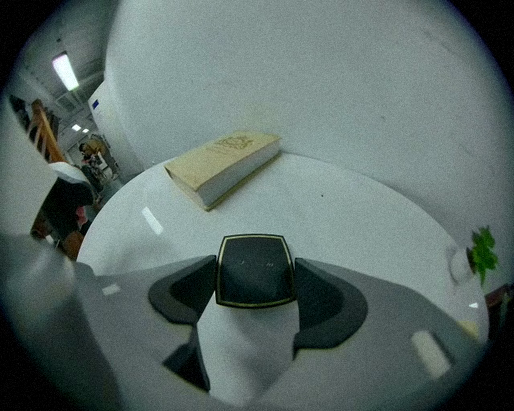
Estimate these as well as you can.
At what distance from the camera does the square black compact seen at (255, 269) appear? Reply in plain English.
8.8 centimeters or so.
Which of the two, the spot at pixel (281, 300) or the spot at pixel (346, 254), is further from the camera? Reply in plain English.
I'd go with the spot at pixel (346, 254).
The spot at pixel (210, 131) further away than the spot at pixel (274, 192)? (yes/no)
Yes
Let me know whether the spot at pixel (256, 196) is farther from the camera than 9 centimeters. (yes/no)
Yes
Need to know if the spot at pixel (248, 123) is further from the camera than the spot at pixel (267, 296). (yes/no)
Yes
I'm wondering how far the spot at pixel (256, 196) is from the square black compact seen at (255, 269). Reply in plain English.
Somewhere around 12.6 centimeters.
